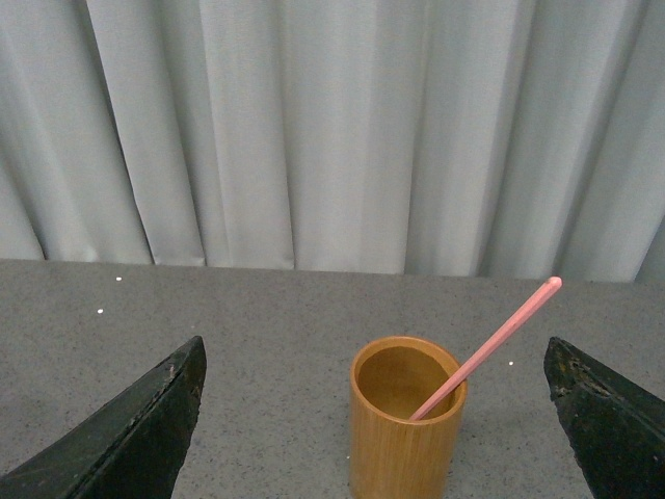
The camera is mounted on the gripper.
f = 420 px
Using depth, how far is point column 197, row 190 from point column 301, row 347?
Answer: 28.1 cm.
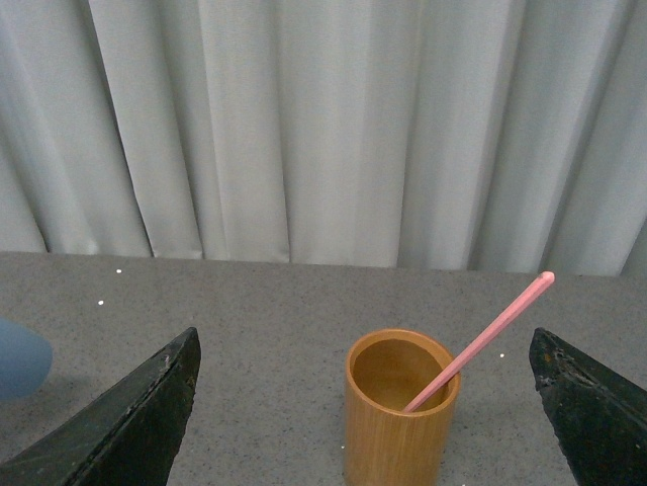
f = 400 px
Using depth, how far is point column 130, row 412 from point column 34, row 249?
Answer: 75.4 cm.
